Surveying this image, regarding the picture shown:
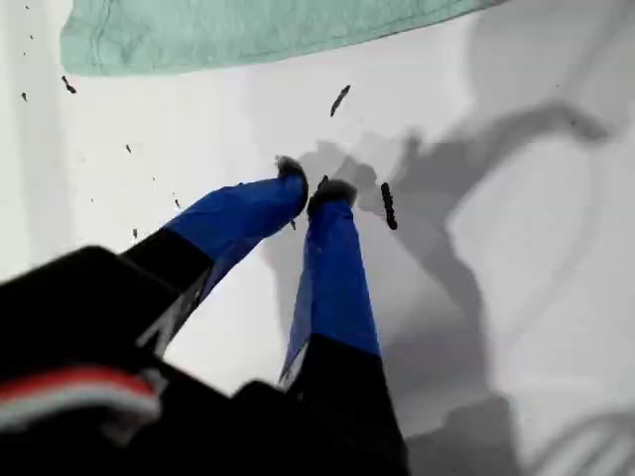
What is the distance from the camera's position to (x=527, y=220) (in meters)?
0.155

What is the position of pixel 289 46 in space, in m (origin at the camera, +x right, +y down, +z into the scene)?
(-0.009, -0.071, 0.179)

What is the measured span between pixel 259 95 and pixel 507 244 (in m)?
0.107

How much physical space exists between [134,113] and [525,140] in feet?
0.543

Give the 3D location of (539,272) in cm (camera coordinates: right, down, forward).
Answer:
(7.2, 1.1, 15.7)

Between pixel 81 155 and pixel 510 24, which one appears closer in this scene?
pixel 510 24

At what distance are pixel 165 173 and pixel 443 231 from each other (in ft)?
0.418

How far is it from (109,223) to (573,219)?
0.678 feet

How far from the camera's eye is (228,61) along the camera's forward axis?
193 millimetres

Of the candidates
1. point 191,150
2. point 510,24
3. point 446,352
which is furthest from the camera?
point 191,150

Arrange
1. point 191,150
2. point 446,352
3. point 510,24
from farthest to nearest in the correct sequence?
point 191,150 > point 446,352 > point 510,24

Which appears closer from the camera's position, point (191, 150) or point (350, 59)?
point (350, 59)

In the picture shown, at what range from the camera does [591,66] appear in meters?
0.139

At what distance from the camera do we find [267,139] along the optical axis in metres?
0.192

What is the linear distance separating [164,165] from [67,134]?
0.063 meters

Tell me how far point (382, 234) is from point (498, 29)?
75 mm

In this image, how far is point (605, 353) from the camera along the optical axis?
0.154 m

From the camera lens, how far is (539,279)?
6.18 inches

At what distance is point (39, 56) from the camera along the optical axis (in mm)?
242

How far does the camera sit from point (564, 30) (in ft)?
0.460

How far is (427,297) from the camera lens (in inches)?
6.93

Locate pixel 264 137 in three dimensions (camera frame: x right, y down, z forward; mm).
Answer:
(-20, -40, 193)
